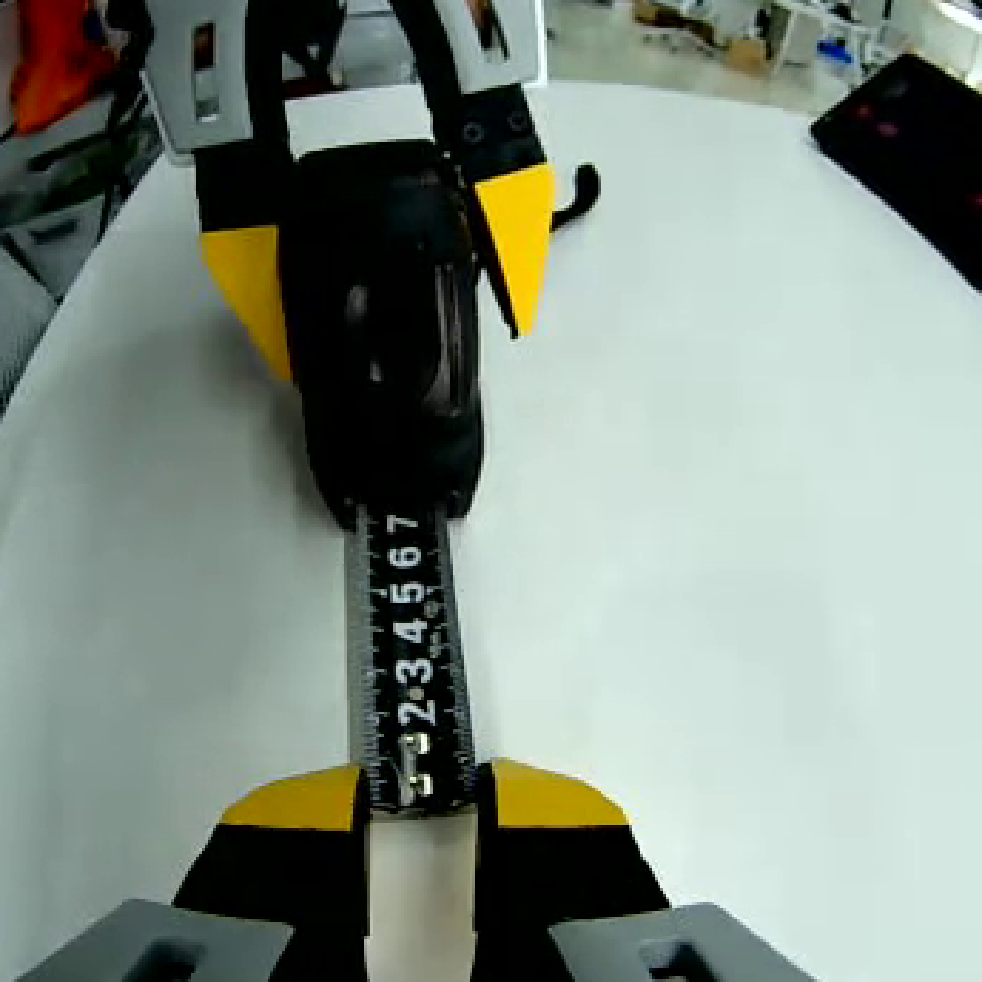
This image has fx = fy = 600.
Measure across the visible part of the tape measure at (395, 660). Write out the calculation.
True span ≈ 2.4 cm
Edges: (357, 663), (459, 656)
Span in the image = √((459 − 357)² + (663 − 656)²) = 102 px
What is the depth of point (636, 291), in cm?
23.3
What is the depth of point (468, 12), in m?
0.12
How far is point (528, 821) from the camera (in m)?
0.08
